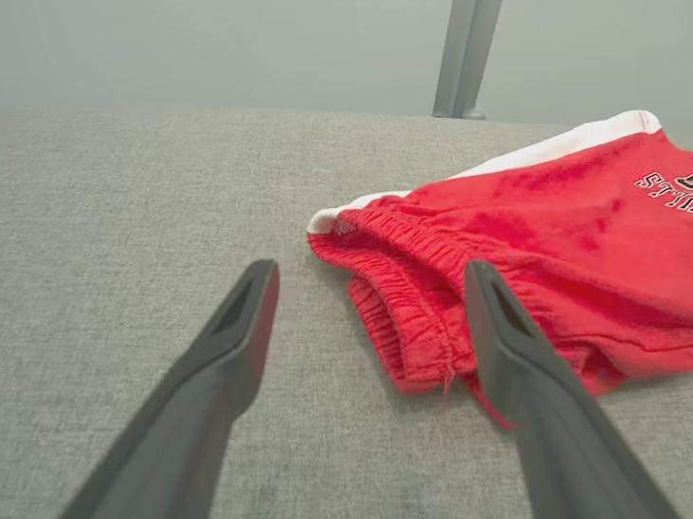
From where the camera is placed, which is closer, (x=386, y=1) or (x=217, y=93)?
(x=386, y=1)

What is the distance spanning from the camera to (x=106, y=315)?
0.664 feet

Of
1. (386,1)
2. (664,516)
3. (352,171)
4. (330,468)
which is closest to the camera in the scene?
(664,516)

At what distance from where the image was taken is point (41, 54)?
0.62 m

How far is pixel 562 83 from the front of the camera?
2.212 feet

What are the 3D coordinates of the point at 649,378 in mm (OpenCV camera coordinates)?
(128, 50, 190)

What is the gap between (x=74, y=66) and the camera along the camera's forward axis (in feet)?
2.08

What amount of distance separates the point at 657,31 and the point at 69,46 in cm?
81.7

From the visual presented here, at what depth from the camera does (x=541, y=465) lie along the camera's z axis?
6.8cm

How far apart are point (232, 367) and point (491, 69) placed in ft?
2.29

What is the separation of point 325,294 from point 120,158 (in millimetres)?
179

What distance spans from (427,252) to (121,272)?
14.4cm

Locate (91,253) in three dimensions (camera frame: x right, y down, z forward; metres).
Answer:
(-0.125, -0.003, 0.230)

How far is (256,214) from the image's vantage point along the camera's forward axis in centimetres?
25.8

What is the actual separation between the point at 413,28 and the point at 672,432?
0.58 m

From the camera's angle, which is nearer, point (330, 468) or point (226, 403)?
point (226, 403)

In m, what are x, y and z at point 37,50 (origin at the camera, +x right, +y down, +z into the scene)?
(-0.419, -0.285, 0.620)

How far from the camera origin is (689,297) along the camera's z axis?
0.18 metres

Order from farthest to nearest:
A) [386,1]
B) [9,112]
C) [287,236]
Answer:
[386,1]
[9,112]
[287,236]

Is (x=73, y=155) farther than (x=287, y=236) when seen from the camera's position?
Yes

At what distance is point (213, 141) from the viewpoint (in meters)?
0.32

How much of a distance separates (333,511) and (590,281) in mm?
123

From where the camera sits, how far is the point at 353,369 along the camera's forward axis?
0.618ft
